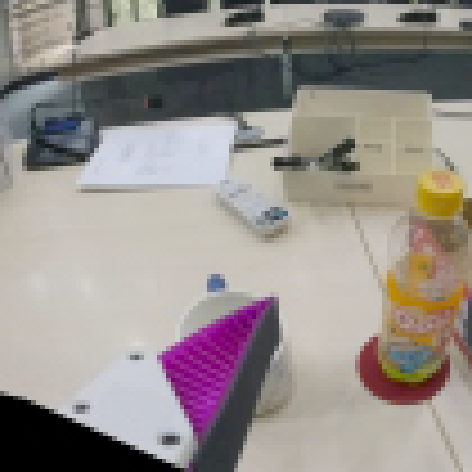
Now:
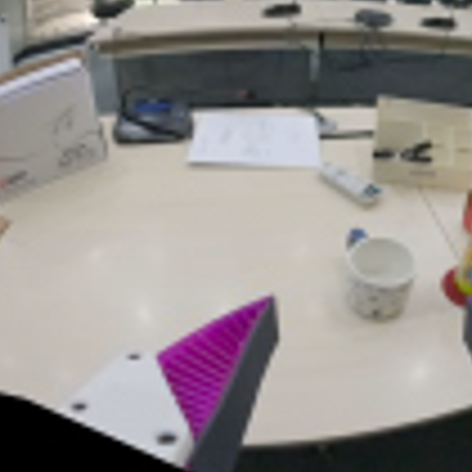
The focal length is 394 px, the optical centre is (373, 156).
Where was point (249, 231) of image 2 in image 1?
[111, 272]
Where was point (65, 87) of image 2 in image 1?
out of view
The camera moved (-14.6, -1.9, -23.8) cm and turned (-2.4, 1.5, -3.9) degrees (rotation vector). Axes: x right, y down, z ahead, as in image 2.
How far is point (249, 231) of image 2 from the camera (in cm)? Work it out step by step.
Same point in image 1: (111, 272)
Lens distortion: too large to triangulate
Depth by eye: about 64.4 cm
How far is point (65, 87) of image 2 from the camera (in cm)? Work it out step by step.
Same point in image 1: out of view, so can't triangulate
Depth by eye: about 60.1 cm
